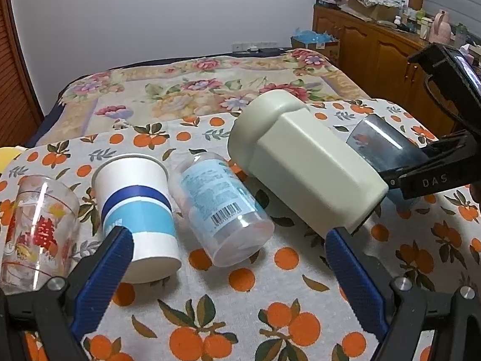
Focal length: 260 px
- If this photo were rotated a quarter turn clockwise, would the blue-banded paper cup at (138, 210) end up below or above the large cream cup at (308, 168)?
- Above.
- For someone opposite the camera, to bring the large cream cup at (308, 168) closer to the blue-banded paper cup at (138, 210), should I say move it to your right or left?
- Right.
